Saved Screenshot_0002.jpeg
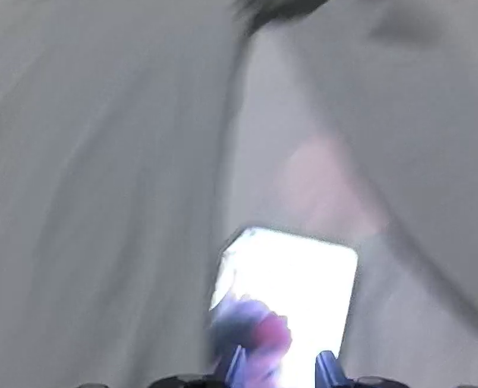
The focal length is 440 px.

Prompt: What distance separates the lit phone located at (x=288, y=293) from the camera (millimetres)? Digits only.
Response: 256

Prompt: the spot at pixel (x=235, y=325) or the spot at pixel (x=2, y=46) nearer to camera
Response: spot at pixel (x=235, y=325)

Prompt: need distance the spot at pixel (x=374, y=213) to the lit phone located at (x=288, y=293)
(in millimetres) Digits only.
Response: 76

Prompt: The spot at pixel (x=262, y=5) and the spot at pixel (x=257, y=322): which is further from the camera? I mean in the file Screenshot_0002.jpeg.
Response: spot at pixel (x=262, y=5)

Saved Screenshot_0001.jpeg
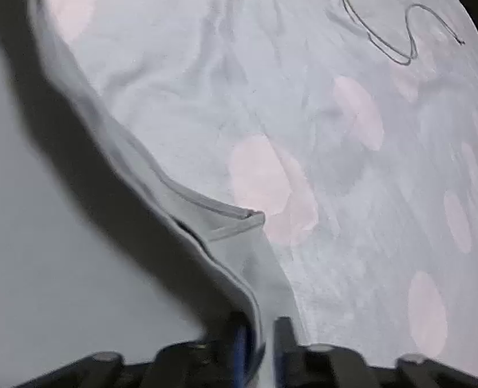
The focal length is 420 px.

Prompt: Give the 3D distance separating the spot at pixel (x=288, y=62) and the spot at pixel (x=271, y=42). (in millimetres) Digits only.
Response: 20

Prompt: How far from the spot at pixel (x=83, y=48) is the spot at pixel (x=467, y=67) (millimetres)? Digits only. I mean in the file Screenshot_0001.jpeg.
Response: 767

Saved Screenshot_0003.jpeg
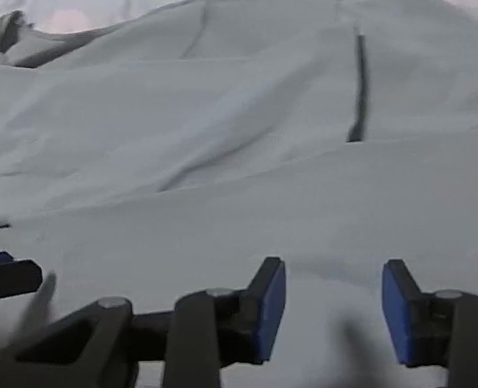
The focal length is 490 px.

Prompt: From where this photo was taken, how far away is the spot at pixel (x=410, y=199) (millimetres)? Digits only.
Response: 247

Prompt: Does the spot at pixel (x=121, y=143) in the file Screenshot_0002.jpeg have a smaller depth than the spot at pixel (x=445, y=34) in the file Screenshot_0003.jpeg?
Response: no

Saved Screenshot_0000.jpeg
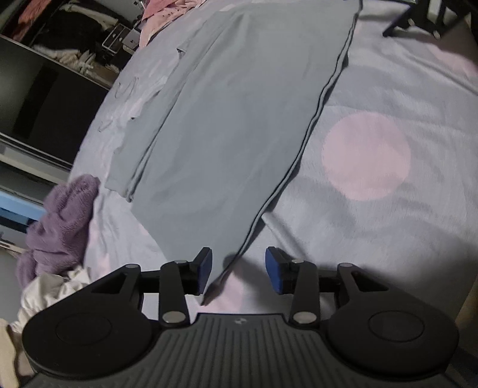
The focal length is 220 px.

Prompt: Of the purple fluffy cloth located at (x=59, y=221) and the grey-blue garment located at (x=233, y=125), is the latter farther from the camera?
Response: no

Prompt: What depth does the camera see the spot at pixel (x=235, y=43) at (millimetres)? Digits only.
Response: 291

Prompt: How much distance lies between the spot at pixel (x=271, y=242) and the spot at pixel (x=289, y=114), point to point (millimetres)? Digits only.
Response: 116

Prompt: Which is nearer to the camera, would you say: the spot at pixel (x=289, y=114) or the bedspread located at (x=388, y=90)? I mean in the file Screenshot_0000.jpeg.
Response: bedspread located at (x=388, y=90)

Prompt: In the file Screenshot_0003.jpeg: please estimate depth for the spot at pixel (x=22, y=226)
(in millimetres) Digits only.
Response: 318

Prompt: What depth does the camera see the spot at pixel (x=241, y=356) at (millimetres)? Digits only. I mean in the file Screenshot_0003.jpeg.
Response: 98

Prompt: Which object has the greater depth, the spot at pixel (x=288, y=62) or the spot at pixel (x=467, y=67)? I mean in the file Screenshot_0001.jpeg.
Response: spot at pixel (x=467, y=67)

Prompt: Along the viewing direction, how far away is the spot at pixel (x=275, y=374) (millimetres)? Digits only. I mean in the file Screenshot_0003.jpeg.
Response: 236

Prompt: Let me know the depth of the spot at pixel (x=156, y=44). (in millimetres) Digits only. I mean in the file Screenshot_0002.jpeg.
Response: 357

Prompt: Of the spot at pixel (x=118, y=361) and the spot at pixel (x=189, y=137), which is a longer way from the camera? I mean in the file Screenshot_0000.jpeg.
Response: spot at pixel (x=189, y=137)

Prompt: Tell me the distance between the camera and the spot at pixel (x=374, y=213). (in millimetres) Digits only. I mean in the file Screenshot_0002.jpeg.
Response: 276

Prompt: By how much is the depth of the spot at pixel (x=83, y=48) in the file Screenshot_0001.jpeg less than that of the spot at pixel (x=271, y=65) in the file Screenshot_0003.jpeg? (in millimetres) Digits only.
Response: 103

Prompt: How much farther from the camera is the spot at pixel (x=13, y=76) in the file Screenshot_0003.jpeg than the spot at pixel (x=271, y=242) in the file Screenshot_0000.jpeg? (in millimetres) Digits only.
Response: 197

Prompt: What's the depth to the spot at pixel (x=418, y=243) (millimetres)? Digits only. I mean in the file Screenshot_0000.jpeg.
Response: 106

